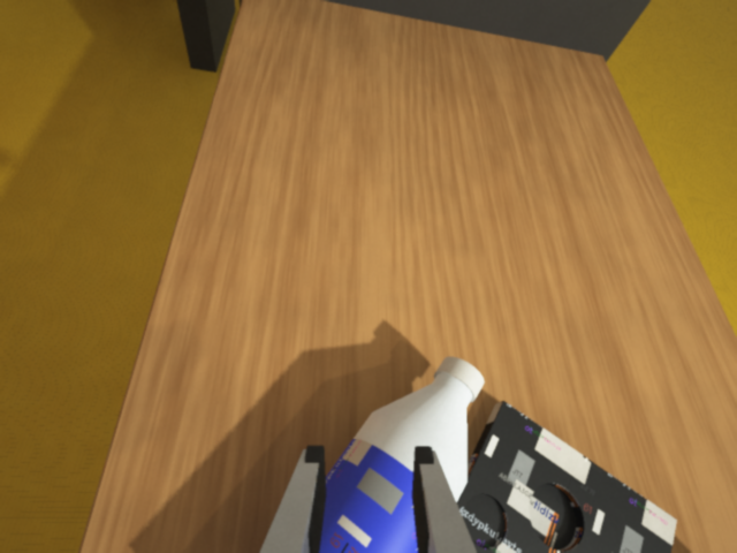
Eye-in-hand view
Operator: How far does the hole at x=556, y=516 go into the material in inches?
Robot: approx. 0.3 inches
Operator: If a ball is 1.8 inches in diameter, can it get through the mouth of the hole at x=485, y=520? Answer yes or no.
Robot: no
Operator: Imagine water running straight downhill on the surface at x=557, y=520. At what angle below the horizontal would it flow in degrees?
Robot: approx. 0°
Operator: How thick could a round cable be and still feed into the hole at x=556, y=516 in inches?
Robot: approx. 1.5 inches
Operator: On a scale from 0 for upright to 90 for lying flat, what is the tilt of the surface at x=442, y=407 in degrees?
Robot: approx. 62°
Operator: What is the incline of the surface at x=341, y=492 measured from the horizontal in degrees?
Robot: approx. 46°
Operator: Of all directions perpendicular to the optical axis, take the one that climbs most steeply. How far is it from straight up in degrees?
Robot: approx. 59°
